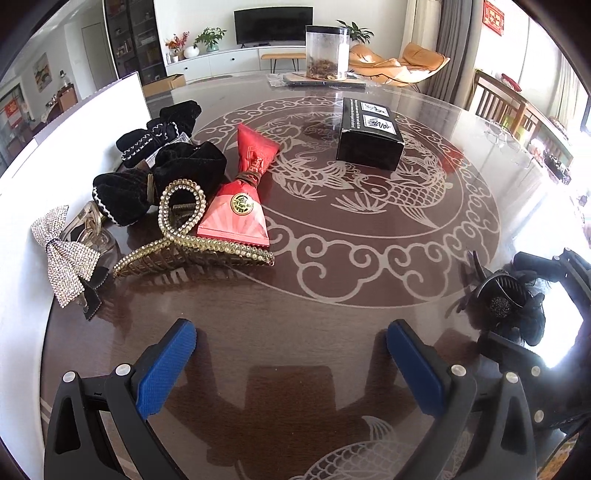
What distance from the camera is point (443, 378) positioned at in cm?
5.8

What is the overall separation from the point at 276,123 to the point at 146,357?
26.3 cm

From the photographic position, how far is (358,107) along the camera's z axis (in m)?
0.20

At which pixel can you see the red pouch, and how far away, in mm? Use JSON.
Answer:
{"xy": [242, 192], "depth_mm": 133}

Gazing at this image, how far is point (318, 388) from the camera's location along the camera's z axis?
0.10 m

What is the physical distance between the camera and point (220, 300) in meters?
0.12

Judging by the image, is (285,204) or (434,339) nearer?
(434,339)

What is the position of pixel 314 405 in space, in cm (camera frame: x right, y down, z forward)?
(1.2, 7.3, 9.4)

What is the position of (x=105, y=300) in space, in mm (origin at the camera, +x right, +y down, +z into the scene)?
(-131, 31, 121)

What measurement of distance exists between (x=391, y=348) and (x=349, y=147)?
16.2 centimetres

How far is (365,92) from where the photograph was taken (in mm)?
332

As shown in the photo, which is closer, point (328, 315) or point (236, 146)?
point (328, 315)

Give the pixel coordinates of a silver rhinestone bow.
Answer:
[62, 254]

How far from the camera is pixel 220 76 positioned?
2002 mm

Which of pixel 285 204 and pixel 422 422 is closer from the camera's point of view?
pixel 422 422

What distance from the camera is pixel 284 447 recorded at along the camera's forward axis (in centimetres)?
8.1

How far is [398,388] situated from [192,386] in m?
0.11

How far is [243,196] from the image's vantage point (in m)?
0.13

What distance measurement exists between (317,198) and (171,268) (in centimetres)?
11.4
